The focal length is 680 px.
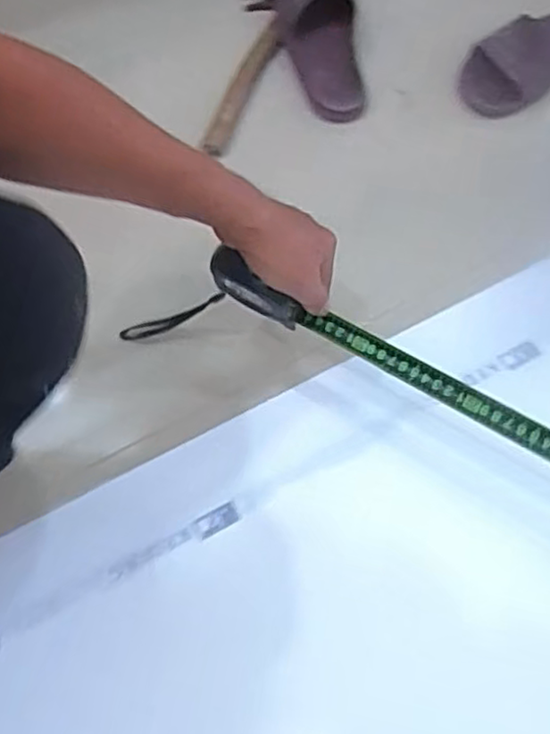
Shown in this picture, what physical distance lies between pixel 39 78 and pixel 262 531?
39.8 centimetres

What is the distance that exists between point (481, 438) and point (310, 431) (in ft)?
0.491

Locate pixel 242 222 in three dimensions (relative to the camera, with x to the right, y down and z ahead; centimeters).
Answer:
(-2.5, -10.6, 46.9)

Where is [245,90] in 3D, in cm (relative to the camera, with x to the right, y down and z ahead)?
(-3.7, -33.6, 77.3)

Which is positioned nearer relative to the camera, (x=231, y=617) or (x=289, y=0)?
(x=231, y=617)

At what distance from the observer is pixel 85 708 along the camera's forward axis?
21.50 inches

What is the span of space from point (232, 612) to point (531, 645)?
22.6cm

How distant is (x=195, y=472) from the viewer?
612mm

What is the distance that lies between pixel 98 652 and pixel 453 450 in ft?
1.100

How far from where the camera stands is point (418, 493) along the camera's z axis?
599mm

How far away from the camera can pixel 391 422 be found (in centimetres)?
62.8

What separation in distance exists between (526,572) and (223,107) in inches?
22.51

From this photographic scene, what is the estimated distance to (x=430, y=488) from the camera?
0.601 m

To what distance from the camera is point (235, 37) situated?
2.897ft

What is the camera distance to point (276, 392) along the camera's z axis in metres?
0.643

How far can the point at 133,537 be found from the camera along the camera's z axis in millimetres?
592

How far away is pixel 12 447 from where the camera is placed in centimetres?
62.0

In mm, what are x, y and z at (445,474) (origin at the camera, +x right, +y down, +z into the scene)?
(143, 85, 605)

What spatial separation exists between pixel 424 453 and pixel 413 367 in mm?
93
